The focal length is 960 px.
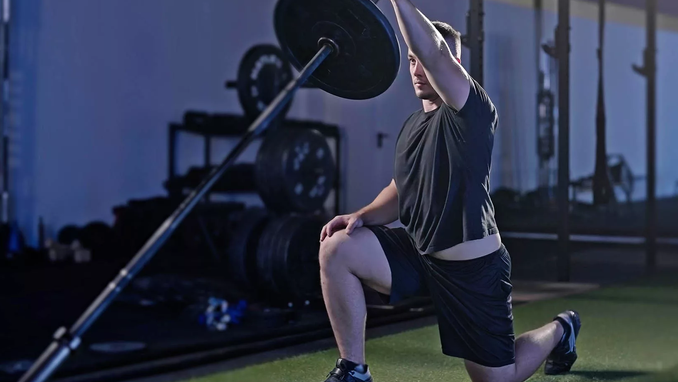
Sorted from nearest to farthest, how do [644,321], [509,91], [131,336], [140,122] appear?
[644,321] → [131,336] → [140,122] → [509,91]

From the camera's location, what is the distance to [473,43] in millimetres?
1091

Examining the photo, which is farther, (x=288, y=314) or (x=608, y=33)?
(x=608, y=33)

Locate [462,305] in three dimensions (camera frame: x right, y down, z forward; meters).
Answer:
(0.12, 0.11, 0.90)

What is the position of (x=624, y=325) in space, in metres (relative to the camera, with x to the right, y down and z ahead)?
(0.45, 0.21, 1.51)

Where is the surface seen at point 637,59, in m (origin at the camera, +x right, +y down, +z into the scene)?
(3.36, -1.48, 10.71)

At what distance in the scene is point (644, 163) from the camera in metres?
14.2

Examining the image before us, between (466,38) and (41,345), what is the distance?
129 inches

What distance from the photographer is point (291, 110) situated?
9.11m

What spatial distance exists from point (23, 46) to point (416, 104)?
7.45m

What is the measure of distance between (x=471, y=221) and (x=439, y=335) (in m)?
0.17

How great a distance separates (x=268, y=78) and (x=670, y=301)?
93.9 inches

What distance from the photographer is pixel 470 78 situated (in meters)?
0.89

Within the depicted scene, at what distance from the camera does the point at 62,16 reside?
7.99 metres

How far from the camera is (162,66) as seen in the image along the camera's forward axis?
8736 mm

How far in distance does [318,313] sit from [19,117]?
7.24 m

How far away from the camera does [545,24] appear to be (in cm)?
1107

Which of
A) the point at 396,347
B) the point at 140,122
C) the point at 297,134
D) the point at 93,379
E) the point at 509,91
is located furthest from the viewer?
the point at 509,91

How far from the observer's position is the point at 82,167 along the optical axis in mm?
8152

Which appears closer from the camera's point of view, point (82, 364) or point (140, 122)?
point (82, 364)

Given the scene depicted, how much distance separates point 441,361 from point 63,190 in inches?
289

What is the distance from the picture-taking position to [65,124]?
26.3 feet

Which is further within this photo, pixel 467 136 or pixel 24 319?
pixel 24 319
